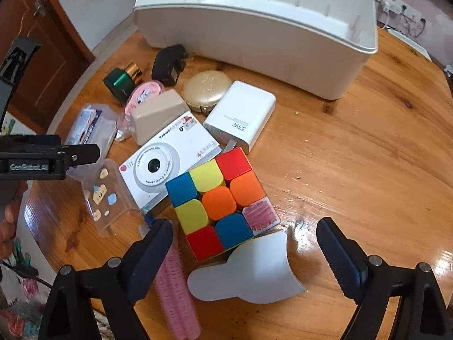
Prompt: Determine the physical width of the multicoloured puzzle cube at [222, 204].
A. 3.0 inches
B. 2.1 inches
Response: B. 2.1 inches

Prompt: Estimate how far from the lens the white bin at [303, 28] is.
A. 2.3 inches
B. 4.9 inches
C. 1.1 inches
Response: B. 4.9 inches

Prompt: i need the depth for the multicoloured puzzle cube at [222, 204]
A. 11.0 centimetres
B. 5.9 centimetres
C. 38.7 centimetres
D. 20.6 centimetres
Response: A. 11.0 centimetres

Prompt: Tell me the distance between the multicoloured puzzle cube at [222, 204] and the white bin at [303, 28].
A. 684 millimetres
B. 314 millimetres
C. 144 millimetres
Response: C. 144 millimetres

